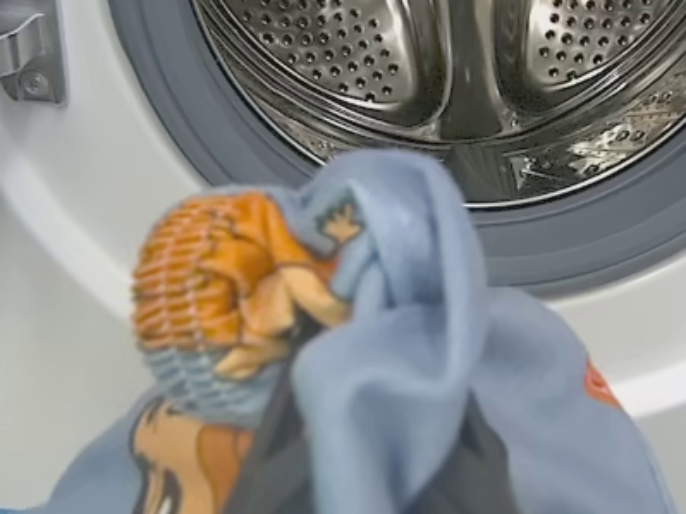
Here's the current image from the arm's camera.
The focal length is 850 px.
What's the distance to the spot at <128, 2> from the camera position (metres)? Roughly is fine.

about 0.35m

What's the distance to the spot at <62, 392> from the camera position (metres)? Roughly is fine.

about 0.46m

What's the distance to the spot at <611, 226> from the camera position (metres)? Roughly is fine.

about 0.42m

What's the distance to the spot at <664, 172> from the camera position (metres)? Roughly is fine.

about 0.43m

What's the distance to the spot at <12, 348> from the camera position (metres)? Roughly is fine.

about 0.44m

